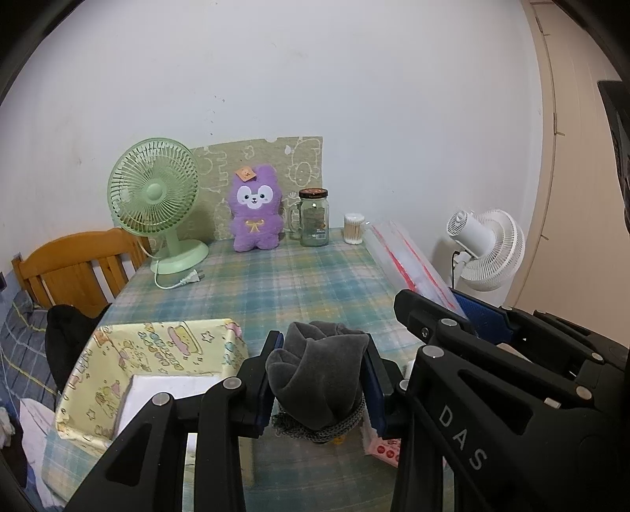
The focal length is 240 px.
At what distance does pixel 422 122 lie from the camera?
0.595m

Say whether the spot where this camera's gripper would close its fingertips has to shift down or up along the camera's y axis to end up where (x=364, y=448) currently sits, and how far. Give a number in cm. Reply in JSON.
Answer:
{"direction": "down", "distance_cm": 14.3}

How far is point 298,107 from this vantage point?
53.0 cm

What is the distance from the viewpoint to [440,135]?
0.622 m

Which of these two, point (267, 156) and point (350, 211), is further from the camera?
point (350, 211)

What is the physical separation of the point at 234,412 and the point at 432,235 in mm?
884

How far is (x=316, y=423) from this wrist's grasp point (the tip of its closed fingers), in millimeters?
54

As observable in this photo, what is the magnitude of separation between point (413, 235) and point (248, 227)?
1.806 ft

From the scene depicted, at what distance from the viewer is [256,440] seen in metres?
0.210

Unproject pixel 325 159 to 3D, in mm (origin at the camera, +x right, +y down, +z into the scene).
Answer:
(23, -321, 620)

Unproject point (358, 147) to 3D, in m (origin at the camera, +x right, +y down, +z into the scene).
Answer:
(0.117, -0.364, 0.616)

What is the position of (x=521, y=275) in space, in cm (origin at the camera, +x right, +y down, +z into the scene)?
(105.9, 0.0, 92.9)

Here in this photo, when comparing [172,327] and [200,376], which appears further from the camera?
[200,376]

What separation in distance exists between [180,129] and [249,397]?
692 millimetres

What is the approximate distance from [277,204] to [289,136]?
0.635ft

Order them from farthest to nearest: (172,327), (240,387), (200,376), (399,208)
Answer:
(399,208) → (200,376) → (172,327) → (240,387)

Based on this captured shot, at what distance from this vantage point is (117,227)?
0.555 metres

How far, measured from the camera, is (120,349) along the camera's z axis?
22.5 cm

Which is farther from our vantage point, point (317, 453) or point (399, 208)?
point (399, 208)

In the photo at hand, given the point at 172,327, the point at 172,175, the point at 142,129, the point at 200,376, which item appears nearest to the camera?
the point at 172,327

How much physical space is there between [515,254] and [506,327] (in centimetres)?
66.8

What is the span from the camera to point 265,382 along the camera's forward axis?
0.259 feet

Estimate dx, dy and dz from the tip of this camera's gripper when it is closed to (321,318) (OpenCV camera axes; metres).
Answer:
(0.007, 0.034, 0.252)

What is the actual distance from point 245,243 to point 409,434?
0.584m

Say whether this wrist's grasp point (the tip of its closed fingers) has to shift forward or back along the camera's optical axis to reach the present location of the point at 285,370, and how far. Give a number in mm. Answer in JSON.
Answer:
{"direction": "back", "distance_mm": 51}

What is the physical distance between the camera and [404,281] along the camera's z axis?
0.134m

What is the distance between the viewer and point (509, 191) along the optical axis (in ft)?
2.525
